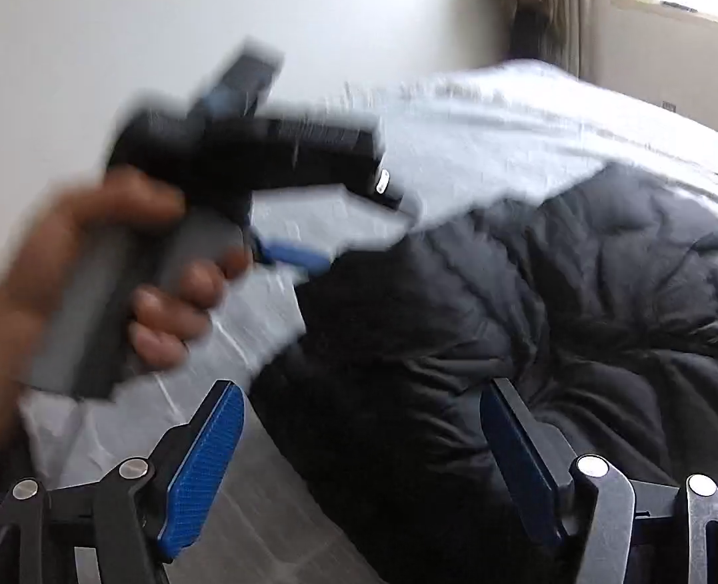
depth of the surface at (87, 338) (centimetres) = 11
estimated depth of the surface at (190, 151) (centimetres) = 12
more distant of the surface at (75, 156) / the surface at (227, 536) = surface at (75, 156)
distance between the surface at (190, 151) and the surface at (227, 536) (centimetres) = 20
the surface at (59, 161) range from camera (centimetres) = 107
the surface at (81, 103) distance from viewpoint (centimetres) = 103
